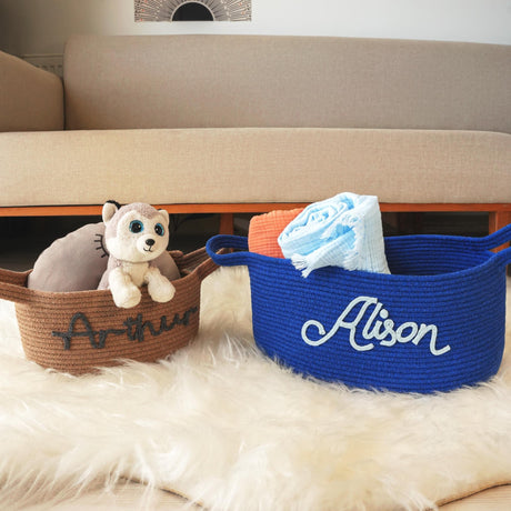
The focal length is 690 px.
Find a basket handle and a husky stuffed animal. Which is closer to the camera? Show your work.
Basket handle: at (228, 244), depth ≈ 111.7 cm
Husky stuffed animal: at (134, 252), depth ≈ 93.8 cm
Depths: 93.8 < 111.7
Closer to the camera: husky stuffed animal
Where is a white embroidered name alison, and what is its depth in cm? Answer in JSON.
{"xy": [374, 328], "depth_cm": 89.8}
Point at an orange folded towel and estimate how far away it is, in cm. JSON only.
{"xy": [269, 231], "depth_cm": 108.6}
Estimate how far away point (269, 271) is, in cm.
98.0
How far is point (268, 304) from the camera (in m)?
0.991
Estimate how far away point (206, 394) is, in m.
0.883
